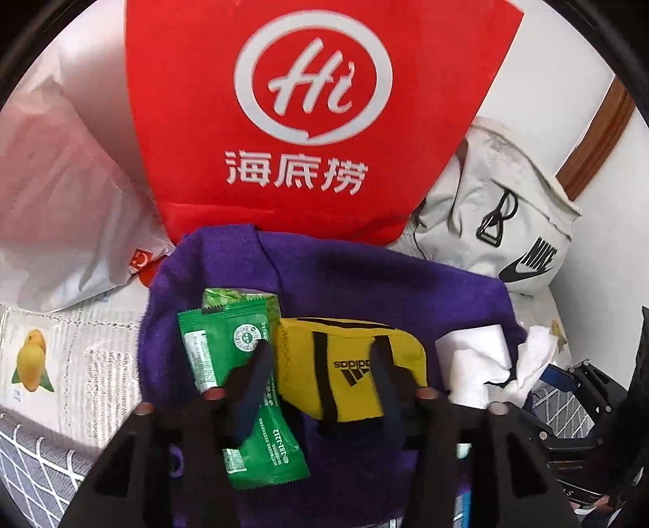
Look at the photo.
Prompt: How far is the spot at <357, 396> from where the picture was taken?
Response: About 0.146 metres.

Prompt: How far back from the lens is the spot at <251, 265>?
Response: About 0.190 metres from the camera.

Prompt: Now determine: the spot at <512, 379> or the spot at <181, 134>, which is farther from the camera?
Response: The spot at <512, 379>, I'd say.

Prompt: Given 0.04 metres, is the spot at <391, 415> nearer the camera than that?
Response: nope

